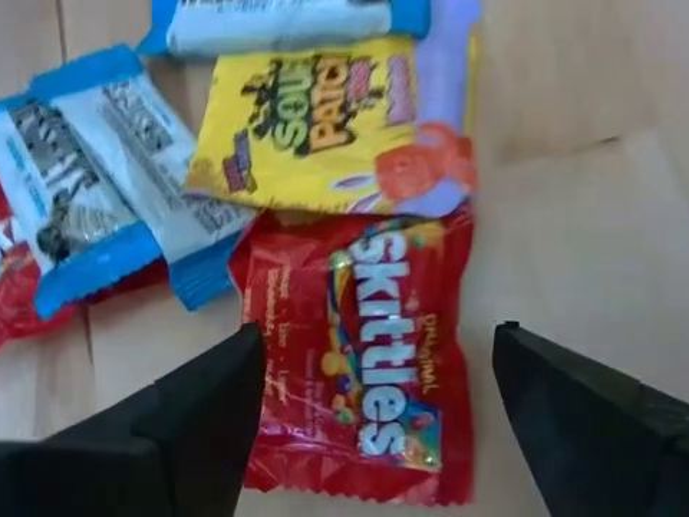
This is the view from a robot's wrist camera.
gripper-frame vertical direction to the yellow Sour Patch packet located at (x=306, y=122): Up.
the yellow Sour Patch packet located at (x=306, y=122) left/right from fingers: 2.0 centimetres to the left.
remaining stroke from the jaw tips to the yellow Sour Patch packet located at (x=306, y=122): 4.4 centimetres.
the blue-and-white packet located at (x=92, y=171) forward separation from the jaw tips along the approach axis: 3.8 centimetres.
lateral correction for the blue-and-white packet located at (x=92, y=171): Left.
